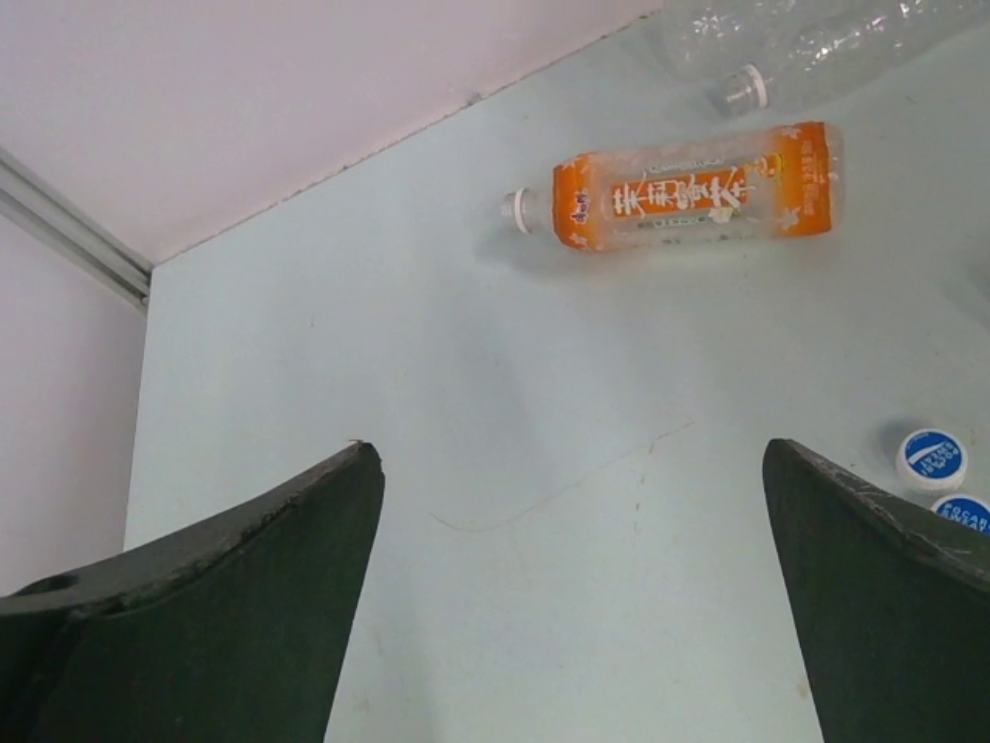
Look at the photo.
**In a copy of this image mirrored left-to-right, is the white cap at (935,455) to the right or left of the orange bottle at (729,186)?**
left

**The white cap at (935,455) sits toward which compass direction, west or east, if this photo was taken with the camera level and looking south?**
west

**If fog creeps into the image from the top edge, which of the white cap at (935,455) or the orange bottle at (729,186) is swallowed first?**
the orange bottle

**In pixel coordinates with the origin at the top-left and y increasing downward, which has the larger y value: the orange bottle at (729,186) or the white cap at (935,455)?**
the white cap

